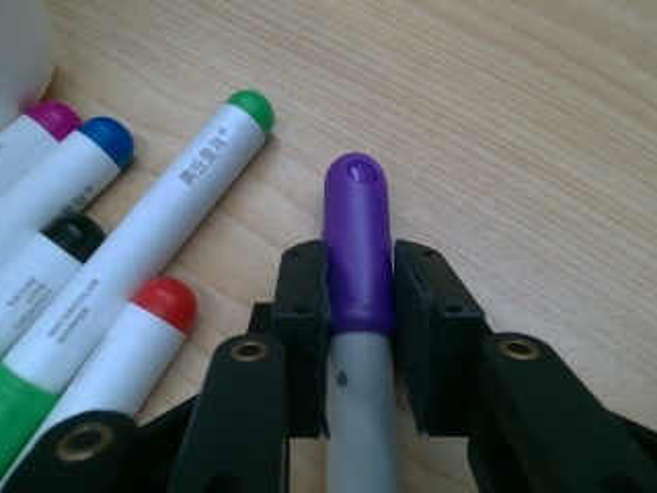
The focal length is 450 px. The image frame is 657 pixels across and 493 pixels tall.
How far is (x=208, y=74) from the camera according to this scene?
0.140 metres

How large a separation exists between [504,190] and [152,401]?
10.6cm

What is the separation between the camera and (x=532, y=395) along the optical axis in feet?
0.186

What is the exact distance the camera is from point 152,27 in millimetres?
147

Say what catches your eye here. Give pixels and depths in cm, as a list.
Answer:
- purple marker (358, 220): 9.3 cm

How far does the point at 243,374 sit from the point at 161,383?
0.177 feet

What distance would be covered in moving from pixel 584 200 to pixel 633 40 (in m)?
0.067

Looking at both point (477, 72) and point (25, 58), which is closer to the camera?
point (25, 58)

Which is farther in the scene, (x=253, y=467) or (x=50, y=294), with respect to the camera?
(x=50, y=294)

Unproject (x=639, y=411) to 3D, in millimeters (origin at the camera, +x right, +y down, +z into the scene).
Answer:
(73, 39, 104)

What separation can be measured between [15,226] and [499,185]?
4.93 inches

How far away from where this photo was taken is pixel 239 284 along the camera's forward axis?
11.4 cm

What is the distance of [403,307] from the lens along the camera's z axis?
0.272ft

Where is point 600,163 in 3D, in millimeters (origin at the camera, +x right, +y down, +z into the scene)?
(79, -24, 130)

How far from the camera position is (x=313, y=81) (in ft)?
0.458

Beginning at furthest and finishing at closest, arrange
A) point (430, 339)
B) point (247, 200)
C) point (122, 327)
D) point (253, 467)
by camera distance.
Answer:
point (247, 200), point (122, 327), point (430, 339), point (253, 467)

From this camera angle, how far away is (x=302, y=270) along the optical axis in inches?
3.21

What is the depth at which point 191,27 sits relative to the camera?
14.7 cm
